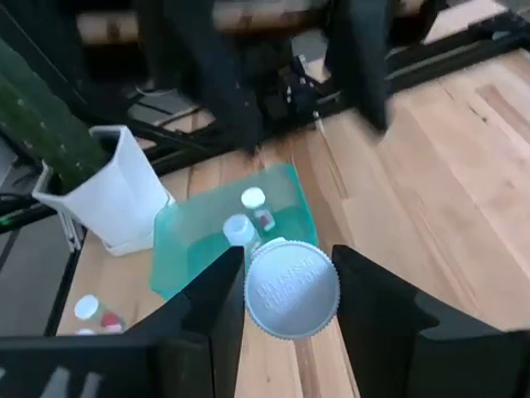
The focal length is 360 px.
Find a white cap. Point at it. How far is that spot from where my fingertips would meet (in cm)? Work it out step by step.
Where the fingertips would meet: at (293, 259), depth ≈ 10.9 cm
White cap: at (293, 290), depth ≈ 9.8 cm
Ahead = object depth − fingertip depth = 9.8 − 10.9 = -1.1 cm
Right of the fingertips ≈ -0.1 cm
Down from the fingertips ≈ 0.6 cm
Total distance = √(ahead² + right² + down²) = √((-1.1)² + (-0.1)² + 0.6²) = 1.3 cm
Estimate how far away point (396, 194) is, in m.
0.42
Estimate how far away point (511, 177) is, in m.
0.38
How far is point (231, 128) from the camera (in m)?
0.14
